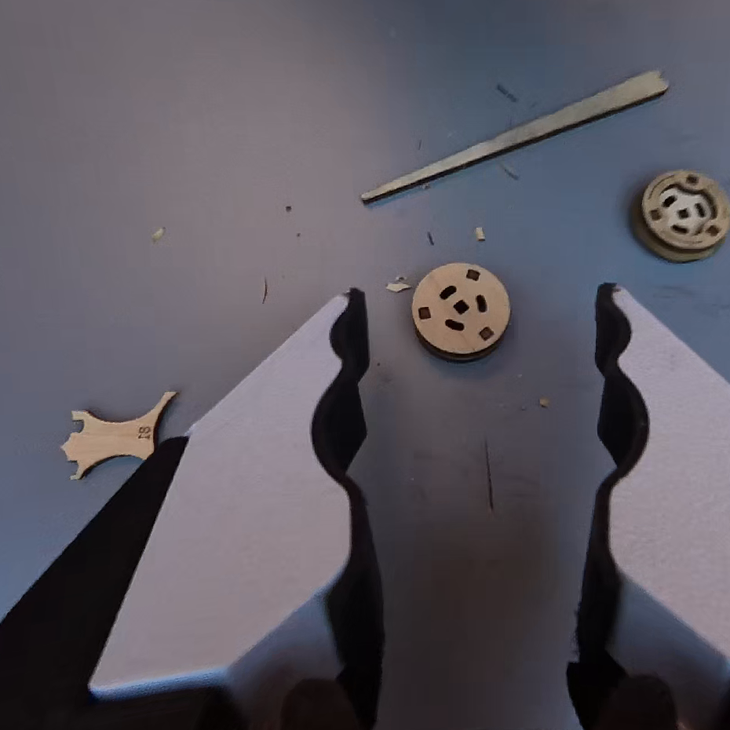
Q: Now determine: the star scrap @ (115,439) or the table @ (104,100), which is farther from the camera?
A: the table
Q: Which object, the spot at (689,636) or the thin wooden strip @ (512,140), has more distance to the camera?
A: the thin wooden strip @ (512,140)
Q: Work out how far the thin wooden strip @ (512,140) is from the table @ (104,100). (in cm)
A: 12.3 cm
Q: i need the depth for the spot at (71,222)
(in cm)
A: 19.6 cm
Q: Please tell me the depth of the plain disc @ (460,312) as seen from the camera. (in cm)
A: 17.1 cm
